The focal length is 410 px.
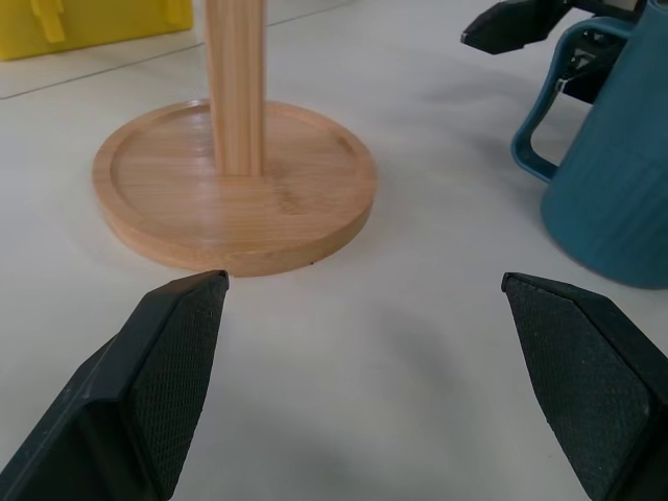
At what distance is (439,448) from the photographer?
0.404 feet

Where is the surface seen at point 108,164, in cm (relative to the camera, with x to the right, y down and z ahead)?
(-10.0, -3.9, 18.0)

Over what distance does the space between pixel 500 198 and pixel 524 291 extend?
0.458 feet

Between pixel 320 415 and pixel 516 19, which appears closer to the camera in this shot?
pixel 320 415

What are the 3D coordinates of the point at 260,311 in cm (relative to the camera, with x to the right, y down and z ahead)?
(-2.7, 2.2, 15.2)

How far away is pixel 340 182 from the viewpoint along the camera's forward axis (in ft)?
0.639

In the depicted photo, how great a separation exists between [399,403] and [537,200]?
0.150 m

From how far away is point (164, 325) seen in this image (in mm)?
69

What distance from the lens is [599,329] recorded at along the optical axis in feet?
0.228

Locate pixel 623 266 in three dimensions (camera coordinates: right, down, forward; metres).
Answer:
(0.127, 0.006, 0.178)

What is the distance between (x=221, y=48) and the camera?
0.148 meters

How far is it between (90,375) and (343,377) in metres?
0.089

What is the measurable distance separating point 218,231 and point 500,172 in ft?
0.542

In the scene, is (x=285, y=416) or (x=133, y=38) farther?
(x=133, y=38)

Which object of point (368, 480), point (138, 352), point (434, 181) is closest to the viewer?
point (138, 352)

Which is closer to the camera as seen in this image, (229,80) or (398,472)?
(398,472)

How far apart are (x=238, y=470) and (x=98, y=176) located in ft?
0.443

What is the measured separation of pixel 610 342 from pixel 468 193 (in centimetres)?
16.3

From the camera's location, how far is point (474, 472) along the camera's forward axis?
11.9 cm

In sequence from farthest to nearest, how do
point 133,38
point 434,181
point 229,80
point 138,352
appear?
point 133,38 → point 434,181 → point 229,80 → point 138,352

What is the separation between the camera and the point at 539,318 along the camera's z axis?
88mm

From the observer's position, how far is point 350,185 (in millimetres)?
194

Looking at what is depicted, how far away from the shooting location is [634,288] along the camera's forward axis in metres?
0.185
